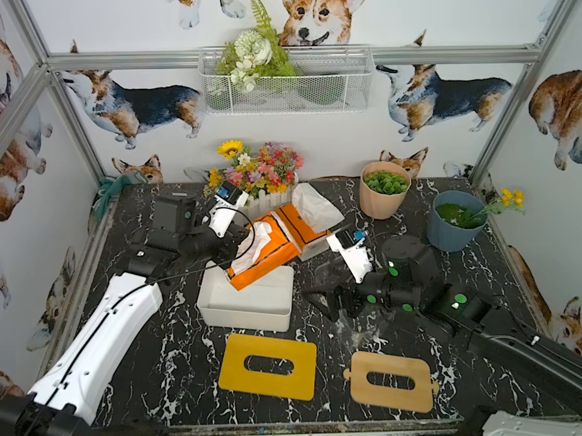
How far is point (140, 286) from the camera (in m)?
0.516
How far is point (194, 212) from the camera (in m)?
0.628
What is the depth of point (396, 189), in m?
1.046
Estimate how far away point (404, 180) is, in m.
1.073
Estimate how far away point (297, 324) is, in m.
0.938
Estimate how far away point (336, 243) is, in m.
0.648
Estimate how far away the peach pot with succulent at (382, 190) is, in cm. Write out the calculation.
Endpoints: (358, 190), (407, 190)
Physical size ≈ 12.9 cm
Size in pixels = 407 - 358 = 49 px
Focal length ≈ 390 px
Depth = focal length · physical size / size in pixels = 390 · 12.9 / 49 = 102.7 cm
